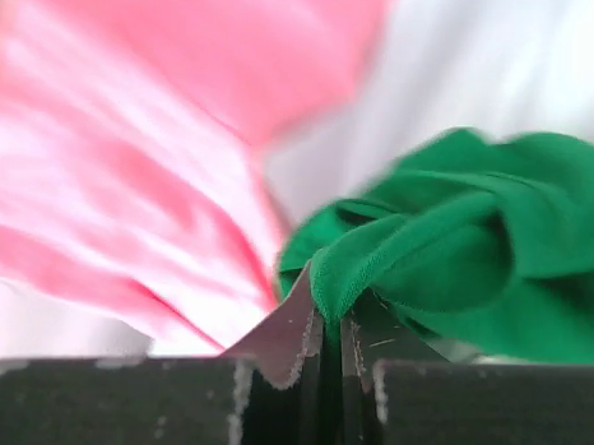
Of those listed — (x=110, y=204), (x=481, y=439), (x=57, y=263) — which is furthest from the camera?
(x=57, y=263)

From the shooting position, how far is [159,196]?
1.328 ft

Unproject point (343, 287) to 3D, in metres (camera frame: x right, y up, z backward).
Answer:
(0.010, -0.014, -0.112)

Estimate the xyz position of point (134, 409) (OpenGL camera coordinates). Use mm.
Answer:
(-11, -12, -34)

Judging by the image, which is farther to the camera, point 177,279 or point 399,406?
point 177,279

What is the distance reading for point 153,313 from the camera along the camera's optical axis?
503mm

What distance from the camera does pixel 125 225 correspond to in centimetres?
42.5

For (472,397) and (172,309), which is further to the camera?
(172,309)

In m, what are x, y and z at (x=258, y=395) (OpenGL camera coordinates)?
(-0.003, -0.014, -0.042)

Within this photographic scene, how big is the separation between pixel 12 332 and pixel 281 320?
31.36 inches

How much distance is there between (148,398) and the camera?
34 mm

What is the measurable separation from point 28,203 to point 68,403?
0.423 metres

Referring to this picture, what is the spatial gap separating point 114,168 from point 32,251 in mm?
142

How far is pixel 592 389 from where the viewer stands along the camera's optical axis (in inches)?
1.26

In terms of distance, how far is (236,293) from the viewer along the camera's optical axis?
1.523ft

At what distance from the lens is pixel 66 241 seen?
1.484ft

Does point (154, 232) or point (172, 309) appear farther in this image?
point (172, 309)

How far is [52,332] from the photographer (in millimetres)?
795

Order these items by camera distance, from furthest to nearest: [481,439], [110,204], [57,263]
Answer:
1. [57,263]
2. [110,204]
3. [481,439]

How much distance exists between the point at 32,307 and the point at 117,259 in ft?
1.297

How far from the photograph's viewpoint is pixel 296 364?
0.243 feet

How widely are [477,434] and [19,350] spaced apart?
87.5cm
